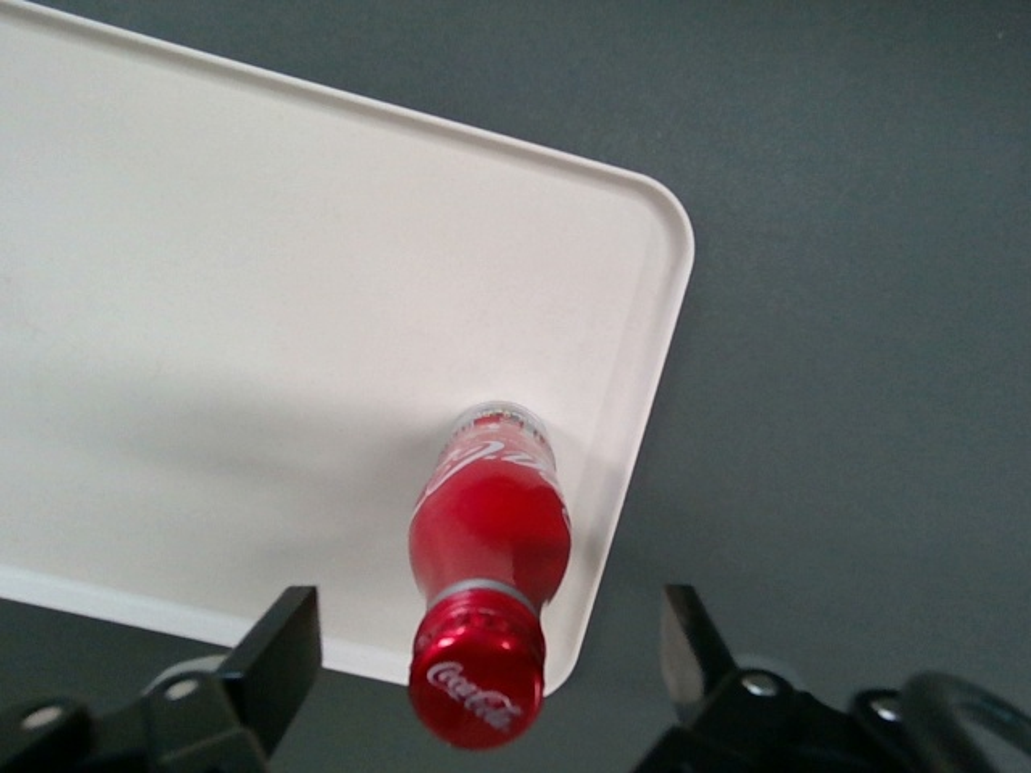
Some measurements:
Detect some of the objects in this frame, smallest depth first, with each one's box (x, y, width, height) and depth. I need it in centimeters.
- red Coca-Cola bottle: [409, 403, 161, 346], 17.3 cm
- white tray: [0, 2, 693, 689], 28.4 cm

